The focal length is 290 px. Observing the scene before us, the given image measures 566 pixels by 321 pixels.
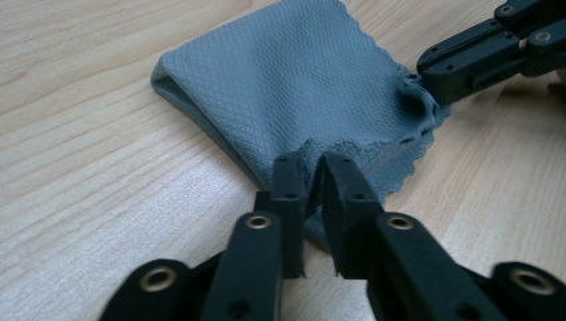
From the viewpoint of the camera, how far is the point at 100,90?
128 mm

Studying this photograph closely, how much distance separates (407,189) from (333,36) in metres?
0.090

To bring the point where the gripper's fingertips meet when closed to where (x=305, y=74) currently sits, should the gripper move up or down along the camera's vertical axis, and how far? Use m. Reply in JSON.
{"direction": "up", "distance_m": 0.049}

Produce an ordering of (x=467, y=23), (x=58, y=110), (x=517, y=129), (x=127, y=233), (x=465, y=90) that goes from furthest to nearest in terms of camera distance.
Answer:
(x=467, y=23), (x=517, y=129), (x=465, y=90), (x=58, y=110), (x=127, y=233)

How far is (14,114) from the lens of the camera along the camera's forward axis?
11.3cm

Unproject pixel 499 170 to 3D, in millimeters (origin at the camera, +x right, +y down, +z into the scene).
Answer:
(112, 5, 148)

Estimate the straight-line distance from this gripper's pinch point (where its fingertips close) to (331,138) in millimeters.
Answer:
22

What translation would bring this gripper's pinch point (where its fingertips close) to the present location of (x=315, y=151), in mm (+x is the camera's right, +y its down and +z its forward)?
(2, -11, -10)

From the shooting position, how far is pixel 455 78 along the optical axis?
0.452 ft

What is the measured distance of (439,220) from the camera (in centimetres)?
12.5

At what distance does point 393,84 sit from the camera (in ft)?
0.519

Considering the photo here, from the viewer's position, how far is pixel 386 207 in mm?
111

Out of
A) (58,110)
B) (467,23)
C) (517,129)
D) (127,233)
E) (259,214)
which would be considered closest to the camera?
(259,214)

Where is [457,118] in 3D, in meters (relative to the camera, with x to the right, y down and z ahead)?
(0.099, -0.024, 0.164)

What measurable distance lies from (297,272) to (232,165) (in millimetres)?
55

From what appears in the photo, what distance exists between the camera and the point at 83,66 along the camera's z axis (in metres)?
0.133

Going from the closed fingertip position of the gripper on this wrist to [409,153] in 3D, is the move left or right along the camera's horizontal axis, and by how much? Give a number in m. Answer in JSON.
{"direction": "right", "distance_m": 0.048}

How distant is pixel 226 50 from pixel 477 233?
0.435 ft

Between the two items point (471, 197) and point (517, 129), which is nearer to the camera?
point (471, 197)

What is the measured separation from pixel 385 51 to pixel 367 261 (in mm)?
138

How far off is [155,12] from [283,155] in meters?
0.130

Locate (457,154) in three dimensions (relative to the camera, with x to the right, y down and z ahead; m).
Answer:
(0.090, -0.003, 0.148)

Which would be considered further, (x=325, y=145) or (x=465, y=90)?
(x=465, y=90)

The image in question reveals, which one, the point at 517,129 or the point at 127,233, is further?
the point at 517,129

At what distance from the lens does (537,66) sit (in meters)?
0.130

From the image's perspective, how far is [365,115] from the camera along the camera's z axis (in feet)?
0.457

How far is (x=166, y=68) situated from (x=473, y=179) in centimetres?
14.7
